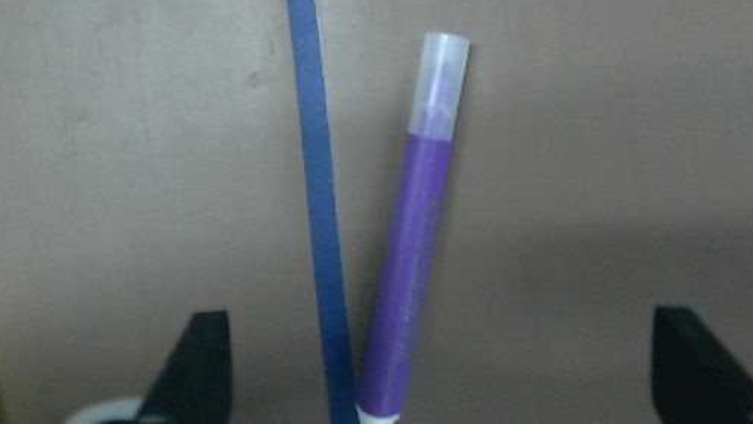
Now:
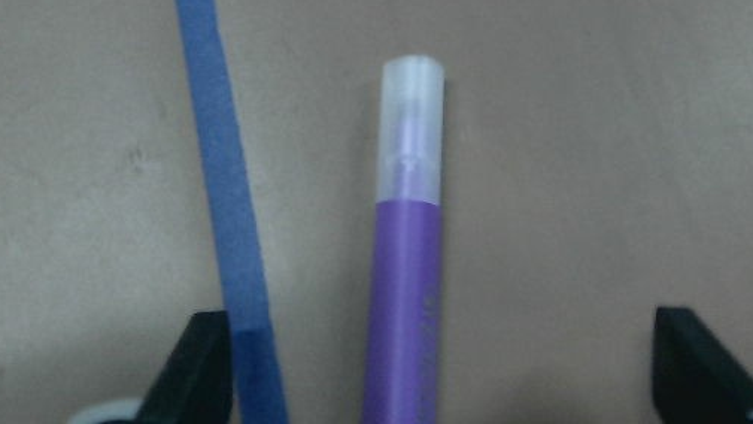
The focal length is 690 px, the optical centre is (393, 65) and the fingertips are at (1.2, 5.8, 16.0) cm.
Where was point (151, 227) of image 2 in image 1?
[262, 128]
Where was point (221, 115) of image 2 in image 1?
[311, 54]
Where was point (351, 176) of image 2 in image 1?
[395, 107]
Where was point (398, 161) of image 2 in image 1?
[424, 109]
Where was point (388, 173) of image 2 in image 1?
[417, 116]
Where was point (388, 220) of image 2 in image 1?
[412, 148]
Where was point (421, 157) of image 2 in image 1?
[441, 108]
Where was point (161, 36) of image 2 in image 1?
out of view
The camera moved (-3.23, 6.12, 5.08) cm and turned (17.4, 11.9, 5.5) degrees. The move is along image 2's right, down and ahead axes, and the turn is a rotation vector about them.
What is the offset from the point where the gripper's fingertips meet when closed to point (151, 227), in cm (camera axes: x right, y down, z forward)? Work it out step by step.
Same point in image 1: (262, 128)
Lens distortion: small
Without the rotation = (262, 128) rotated by (-17.4, -11.9, -5.5) degrees = (105, 388)
Parallax in y = 388 - 227 = 161 px
Pixels from centre = 388 - 65 = 323 px
Depth = (focal length · move down - pixels from centre · move ahead) / parallax = (690 · 6.12 - 323 · 5.08) / 161 = (4222.8 - 1640.84) / 161 = 2581.96 / 161 = 16.0 cm
Right of the camera = (x - centre x) · depth / focal length = (151 - 393) · 16.0 / 690 = -5.6 cm
Down from the camera = (y - centre y) · depth / focal length = (227 - 65) · 16.0 / 690 = 3.8 cm
From the fingertips = (right, down, depth) - fingertips = (-5.6, 3.8, 16.0) - (1.2, 5.8, 16.0) = (-6.8, -2.0, 0.0) cm
Between the fingers? no
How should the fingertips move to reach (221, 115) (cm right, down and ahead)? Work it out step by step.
Same point in image 1: (311, 54)
Lens distortion: small
Without the rotation = (311, 54) rotated by (-17.4, -11.9, -5.5) degrees = (161, 291)
Parallax in y = 291 - 115 = 176 px
Pixels from centre = 291 - 65 = 226 px
Depth = (focal length · move down - pixels from centre · move ahead) / parallax = (690 · 6.12 - 226 · 5.08) / 176 = (4222.8 - 1148.08) / 176 = 3074.72 / 176 = 17.5 cm
Right of the camera = (x - centre x) · depth / focal length = (221 - 393) · 17.5 / 690 = -4.4 cm
Down from the camera = (y - centre y) · depth / focal length = (115 - 65) · 17.5 / 690 = 1.3 cm
From the fingertips = (right, down, depth) - fingertips = (-4.4, 1.3, 17.5) - (1.2, 5.8, 16.0) = (-5.6, -4.5, 1.5) cm
Between the fingers? no
